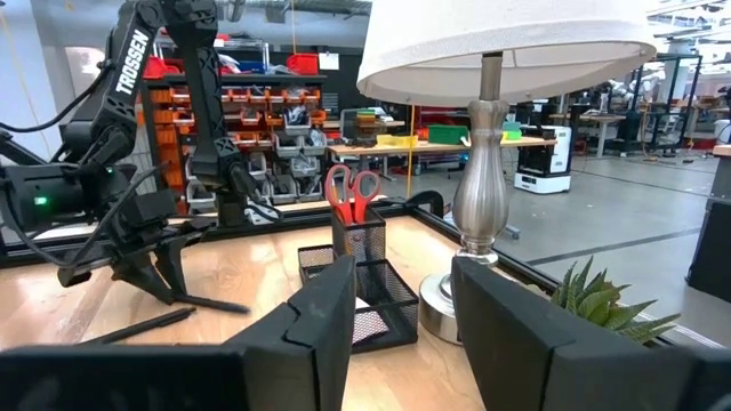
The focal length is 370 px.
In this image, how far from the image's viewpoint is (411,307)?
373 mm

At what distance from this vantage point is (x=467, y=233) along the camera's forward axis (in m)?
0.394

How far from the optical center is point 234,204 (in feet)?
2.245

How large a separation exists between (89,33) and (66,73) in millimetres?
579

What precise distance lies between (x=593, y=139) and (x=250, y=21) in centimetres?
563.3

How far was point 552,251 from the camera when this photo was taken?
8.839 feet

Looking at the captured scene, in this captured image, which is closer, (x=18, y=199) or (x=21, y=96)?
(x=18, y=199)

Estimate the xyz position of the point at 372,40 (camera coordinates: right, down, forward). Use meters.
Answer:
(0.005, -0.148, 0.327)

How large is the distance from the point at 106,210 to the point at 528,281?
1.829 ft

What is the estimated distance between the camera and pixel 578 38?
9.22 inches

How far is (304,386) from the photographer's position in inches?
2.10

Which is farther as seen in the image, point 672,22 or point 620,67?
point 672,22

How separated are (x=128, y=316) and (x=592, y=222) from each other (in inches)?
144.89

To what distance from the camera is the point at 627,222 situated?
3.289 meters

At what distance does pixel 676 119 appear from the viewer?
539.6 centimetres

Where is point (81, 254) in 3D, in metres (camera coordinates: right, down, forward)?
(-0.321, 0.053, 0.410)

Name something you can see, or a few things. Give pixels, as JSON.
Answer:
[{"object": "black mesh organizer", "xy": [364, 284]}]

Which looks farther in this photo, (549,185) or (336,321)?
(549,185)
